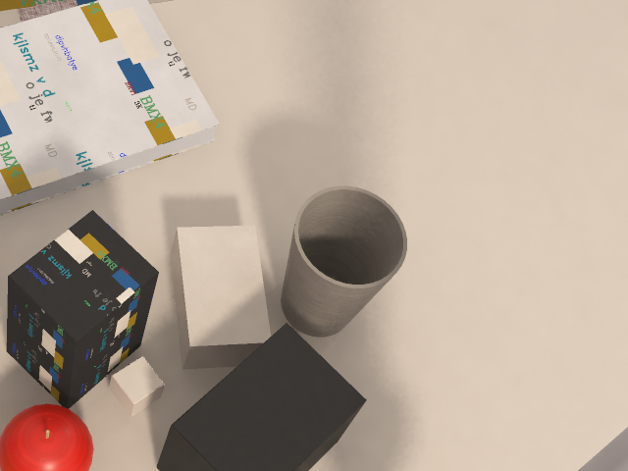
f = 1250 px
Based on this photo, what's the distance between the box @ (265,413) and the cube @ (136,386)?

11.1 centimetres

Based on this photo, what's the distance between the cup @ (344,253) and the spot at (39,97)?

27.8 centimetres

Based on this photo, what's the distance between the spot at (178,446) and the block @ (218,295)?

13.5 centimetres

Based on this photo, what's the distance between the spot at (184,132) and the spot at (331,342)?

21.1 centimetres

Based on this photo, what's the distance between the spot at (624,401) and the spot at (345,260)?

25.9 centimetres

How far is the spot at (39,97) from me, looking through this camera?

101.0 centimetres

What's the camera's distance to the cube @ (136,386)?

90.7 centimetres

